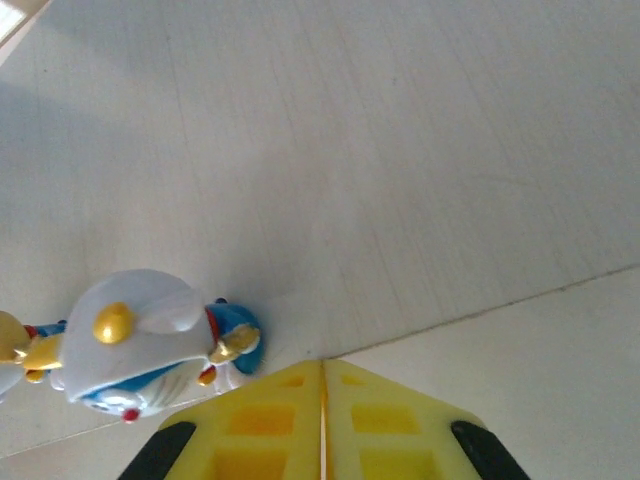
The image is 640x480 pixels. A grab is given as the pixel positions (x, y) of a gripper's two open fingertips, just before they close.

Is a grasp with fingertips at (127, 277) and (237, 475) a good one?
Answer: Yes

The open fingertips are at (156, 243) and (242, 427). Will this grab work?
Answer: Yes

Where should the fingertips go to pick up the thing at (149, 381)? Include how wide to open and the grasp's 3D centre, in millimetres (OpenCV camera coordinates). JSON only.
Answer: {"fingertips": [[183, 232], [192, 454]], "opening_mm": 56, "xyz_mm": [-34, 25, 101]}

